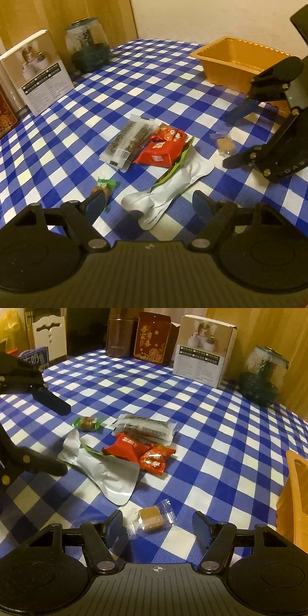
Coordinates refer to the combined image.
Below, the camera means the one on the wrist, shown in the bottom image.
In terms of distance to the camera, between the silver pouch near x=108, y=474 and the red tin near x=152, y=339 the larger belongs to the red tin.
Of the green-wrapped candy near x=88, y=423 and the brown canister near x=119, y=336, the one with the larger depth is the brown canister.
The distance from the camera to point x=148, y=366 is 0.468m.
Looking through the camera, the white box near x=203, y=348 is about 0.369m away.
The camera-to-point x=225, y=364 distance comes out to 0.405m.
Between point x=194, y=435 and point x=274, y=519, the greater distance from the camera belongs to point x=194, y=435.
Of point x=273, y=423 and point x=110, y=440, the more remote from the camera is point x=273, y=423.
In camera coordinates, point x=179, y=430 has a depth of 0.272m.
